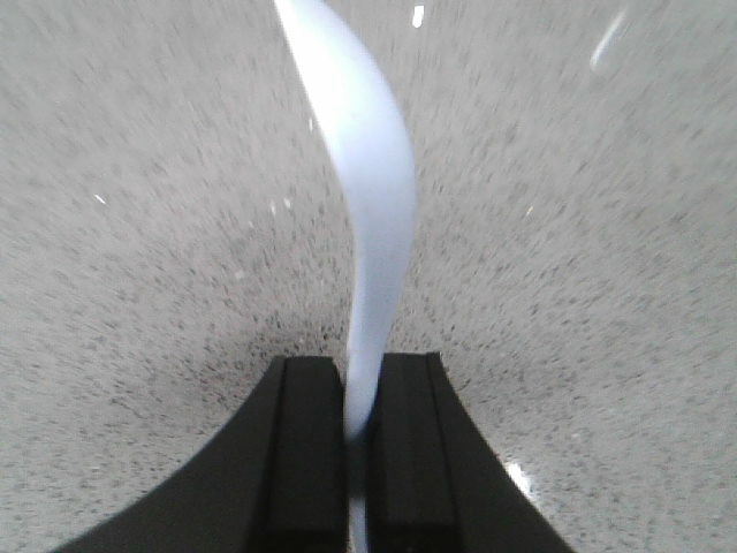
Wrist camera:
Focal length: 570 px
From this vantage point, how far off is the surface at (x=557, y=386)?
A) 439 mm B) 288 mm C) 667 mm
B)
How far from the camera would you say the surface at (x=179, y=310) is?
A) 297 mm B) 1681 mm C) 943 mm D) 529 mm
A)
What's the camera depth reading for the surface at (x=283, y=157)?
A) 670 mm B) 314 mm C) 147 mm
B)
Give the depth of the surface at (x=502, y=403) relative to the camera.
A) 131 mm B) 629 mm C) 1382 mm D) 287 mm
D)
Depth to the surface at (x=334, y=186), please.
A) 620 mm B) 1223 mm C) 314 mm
C)
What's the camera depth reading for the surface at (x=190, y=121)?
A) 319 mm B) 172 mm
A)
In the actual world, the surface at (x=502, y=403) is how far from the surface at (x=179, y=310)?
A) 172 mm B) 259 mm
A)
